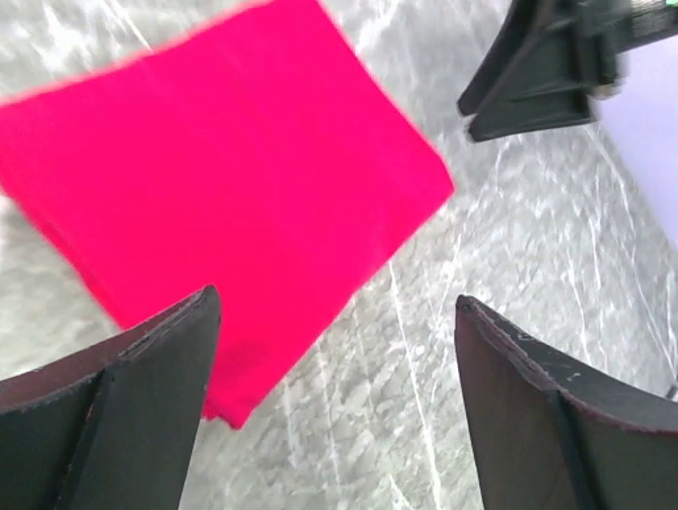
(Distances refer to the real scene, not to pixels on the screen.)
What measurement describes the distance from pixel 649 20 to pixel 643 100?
1.307 ft

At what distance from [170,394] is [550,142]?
22.37 inches

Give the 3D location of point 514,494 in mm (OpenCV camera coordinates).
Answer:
(32, 44, 94)

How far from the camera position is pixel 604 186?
24.12 inches

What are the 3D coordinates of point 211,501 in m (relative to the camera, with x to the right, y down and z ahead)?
(-0.072, 0.139, 0.295)

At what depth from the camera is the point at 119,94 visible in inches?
12.96

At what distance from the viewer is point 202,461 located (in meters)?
0.299

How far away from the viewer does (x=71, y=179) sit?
30.0 cm

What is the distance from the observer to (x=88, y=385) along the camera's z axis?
3.25 inches

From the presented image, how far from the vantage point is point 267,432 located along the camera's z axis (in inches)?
12.69

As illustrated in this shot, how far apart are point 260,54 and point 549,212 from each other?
0.337m

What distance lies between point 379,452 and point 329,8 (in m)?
0.381

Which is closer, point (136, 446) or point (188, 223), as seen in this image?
point (136, 446)

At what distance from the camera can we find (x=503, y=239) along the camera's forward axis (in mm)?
488

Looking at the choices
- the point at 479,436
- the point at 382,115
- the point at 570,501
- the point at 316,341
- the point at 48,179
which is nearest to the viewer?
the point at 570,501

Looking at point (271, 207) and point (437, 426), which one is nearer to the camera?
point (271, 207)

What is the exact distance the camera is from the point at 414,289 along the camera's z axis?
1.359ft

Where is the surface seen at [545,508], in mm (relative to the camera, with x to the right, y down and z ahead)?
(32, 39, 78)

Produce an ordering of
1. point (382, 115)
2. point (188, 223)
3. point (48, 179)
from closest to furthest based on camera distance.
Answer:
point (48, 179) → point (188, 223) → point (382, 115)

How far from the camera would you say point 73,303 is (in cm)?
29.1

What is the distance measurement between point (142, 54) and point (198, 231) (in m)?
0.137

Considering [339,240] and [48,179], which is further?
[339,240]

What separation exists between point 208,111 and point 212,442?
0.215 m
